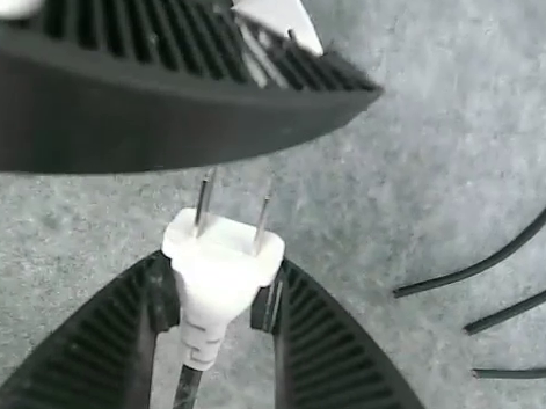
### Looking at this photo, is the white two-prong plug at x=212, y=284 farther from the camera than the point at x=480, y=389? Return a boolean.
false

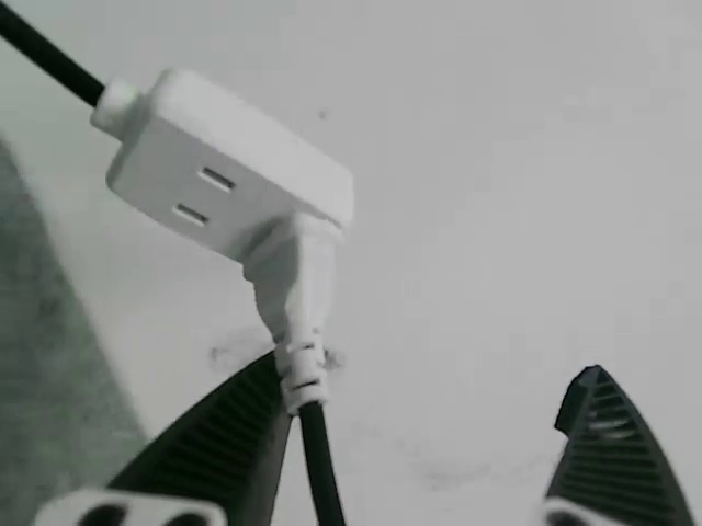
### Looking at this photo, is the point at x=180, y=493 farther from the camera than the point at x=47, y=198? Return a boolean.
false

